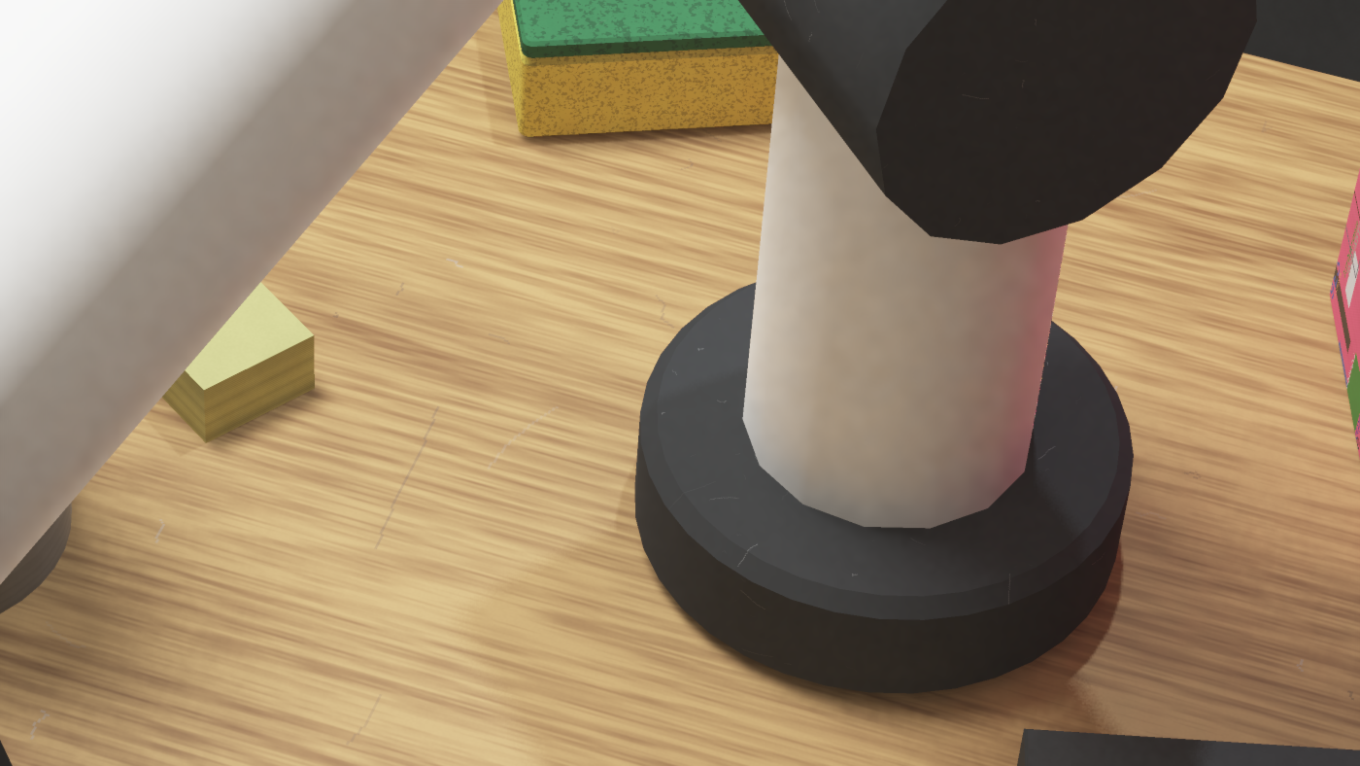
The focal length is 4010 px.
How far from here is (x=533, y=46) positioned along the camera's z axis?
3.563ft

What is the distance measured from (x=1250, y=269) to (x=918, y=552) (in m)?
0.177

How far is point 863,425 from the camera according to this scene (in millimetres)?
945

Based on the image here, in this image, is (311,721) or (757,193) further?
(757,193)

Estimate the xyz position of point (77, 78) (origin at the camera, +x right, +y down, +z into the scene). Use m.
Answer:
(-0.095, -0.048, 0.631)

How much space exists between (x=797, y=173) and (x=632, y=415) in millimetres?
146

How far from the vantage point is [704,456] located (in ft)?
3.220

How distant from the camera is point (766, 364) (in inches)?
37.74

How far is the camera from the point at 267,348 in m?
1.021

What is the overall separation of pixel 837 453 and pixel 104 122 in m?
0.353

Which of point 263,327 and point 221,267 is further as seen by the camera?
point 263,327

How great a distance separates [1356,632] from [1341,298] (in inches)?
4.33

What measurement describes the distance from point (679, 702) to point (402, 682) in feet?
0.221

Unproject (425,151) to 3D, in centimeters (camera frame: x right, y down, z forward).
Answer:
(-7.0, -6.4, 110.5)

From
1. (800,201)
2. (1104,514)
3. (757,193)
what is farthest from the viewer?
(757,193)

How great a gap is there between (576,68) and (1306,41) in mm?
564

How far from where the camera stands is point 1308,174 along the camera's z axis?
1120mm

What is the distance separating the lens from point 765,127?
1.120m

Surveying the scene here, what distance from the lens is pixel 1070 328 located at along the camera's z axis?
1.071 meters

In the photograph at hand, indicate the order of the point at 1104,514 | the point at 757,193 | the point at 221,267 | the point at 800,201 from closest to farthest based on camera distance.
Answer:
the point at 221,267 → the point at 800,201 → the point at 1104,514 → the point at 757,193

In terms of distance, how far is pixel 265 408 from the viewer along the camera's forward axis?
1030mm

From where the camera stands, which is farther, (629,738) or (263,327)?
(263,327)

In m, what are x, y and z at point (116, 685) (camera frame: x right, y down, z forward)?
(-0.136, 0.073, 0.965)
